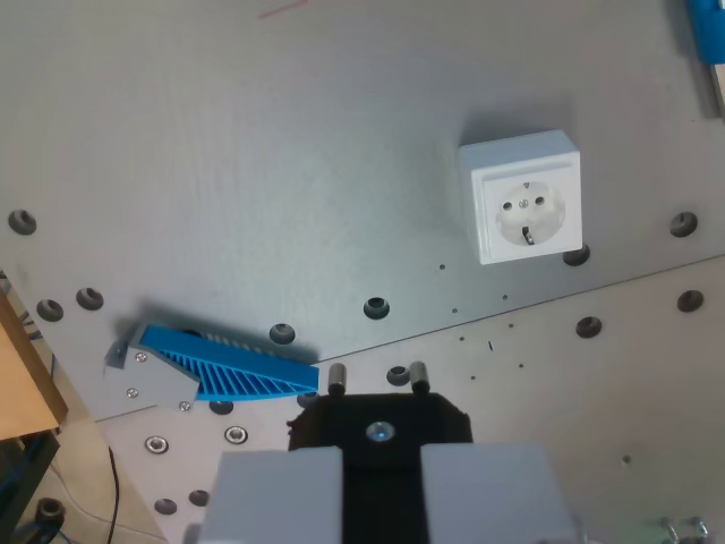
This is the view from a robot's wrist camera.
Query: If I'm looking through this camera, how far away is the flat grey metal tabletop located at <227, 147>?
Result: About 42.4 centimetres.
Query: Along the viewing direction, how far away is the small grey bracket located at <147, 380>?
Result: About 45.0 centimetres.
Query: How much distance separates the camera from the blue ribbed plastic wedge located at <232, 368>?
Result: About 45.6 centimetres.
